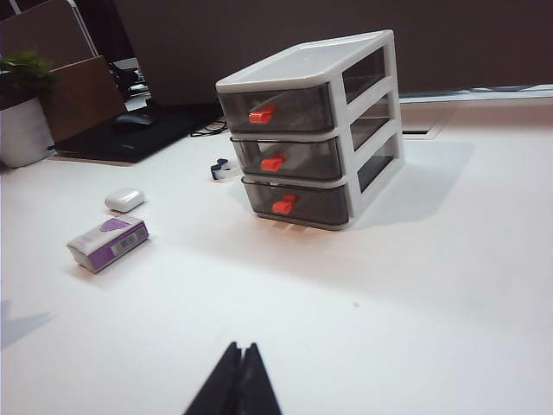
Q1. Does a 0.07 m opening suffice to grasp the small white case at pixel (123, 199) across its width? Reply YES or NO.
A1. YES

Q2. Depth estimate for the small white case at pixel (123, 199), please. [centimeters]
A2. 56.9 cm

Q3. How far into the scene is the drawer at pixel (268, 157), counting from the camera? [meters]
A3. 0.415 m

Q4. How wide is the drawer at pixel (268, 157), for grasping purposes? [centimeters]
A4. 3.8 cm

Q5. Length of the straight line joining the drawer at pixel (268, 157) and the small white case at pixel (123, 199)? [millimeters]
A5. 266 mm

